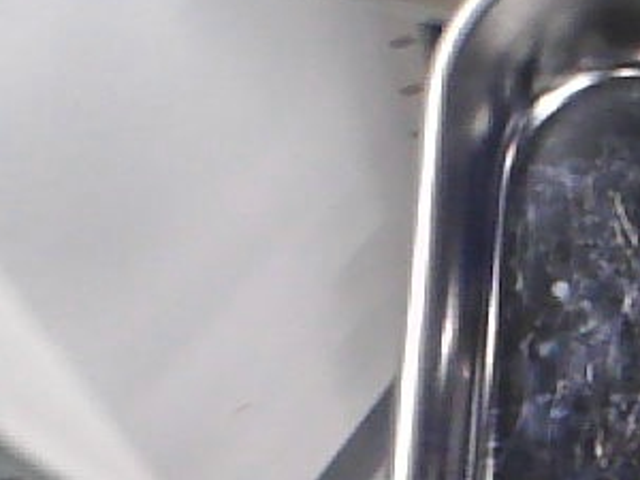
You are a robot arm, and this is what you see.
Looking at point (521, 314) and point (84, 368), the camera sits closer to point (521, 314).
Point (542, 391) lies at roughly 16.2 centimeters from the camera.
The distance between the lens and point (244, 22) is 81.3 centimeters.
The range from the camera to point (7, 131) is 69.6 centimeters.
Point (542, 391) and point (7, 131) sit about 59.0 centimeters from each other.
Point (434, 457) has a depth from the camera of 13.2 centimeters.
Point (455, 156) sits 15.1 centimeters from the camera.
